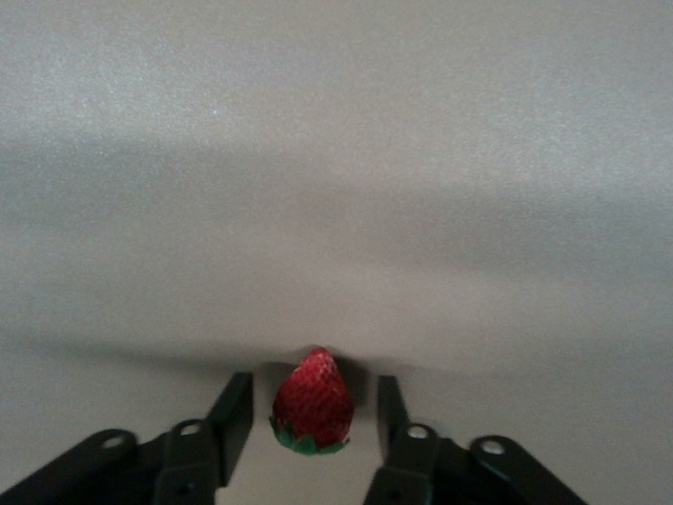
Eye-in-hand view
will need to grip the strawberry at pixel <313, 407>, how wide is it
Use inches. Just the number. 1.2
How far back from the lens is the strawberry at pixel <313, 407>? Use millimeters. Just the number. 140
